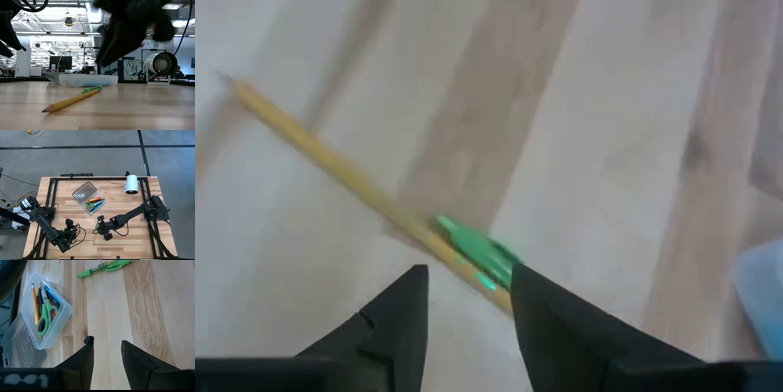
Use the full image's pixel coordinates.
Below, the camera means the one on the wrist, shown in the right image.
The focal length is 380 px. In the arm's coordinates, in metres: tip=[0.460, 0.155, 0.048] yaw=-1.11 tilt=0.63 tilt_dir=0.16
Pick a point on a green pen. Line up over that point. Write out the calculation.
Green pen: pixel (475, 252)
Spot straight below the gripper: (429, 288)
Error right in the image ≈ 0.019 m
Error up in the image ≈ 0.016 m
Image right, in the arm's axes = (cos(yaw), sin(yaw)) = (cos(-1.11), sin(-1.11)) = (0.445, -0.896)
Image up, in the arm's axes = (-sin(yaw), cos(yaw)) = (0.896, 0.445)
Move = error right × image right + error up × image up = 0.019 × (0.445, -0.896) + 0.016 × (0.896, 0.445) = (0.023, -0.010) m
Target = tip + move = (0.460, 0.155) + (0.023, -0.010) = (0.483, 0.145) m
Distance to move = √(0.023² + (-0.010)²) = 0.025 m
Lined up before the move (within 0.02 m)? 0.025 ≥ 0.02, so no
